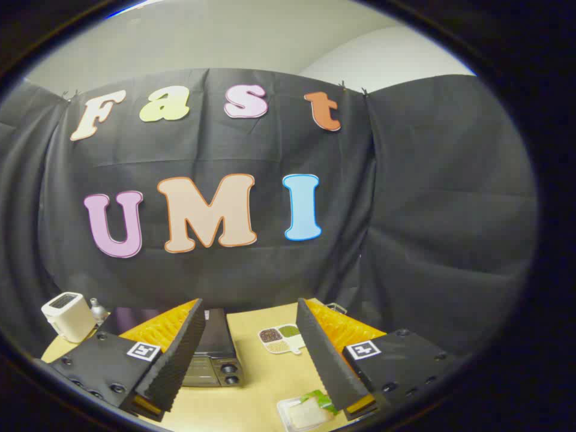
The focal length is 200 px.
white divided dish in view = Yes.
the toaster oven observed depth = 27.0 centimeters.
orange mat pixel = Orange mat not found.
